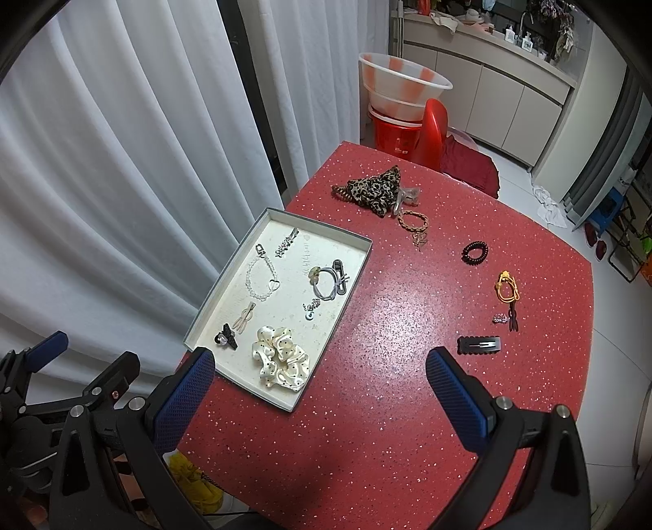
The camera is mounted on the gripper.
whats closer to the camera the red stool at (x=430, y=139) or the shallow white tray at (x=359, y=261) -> Closer: the shallow white tray
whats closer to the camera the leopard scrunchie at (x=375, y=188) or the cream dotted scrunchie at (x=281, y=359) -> Closer: the cream dotted scrunchie
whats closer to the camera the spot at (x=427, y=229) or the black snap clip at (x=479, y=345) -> Closer: the black snap clip at (x=479, y=345)
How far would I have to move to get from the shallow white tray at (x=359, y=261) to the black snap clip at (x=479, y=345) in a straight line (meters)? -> Around 0.249 m, point to point.
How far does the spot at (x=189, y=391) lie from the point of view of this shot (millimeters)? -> It's 86 mm away.
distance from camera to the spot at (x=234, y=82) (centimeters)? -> It's 37.6 cm away.
